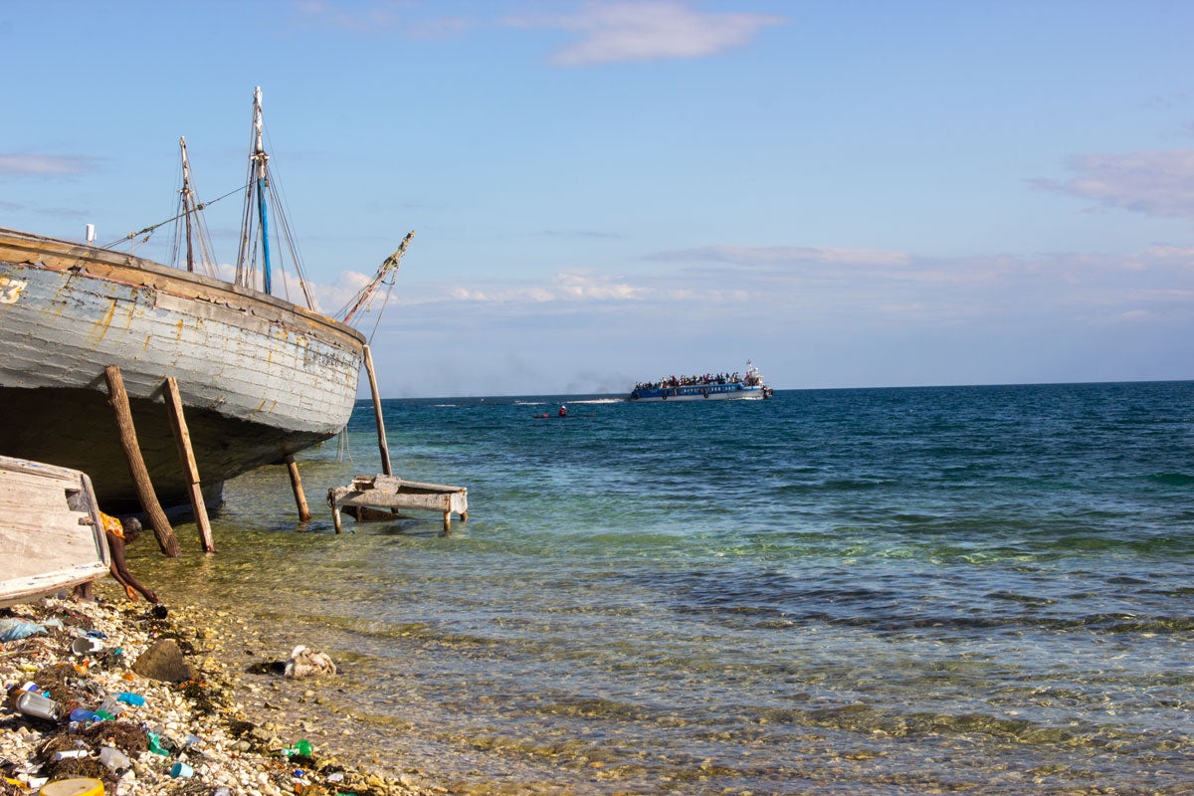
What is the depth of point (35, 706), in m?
6.32
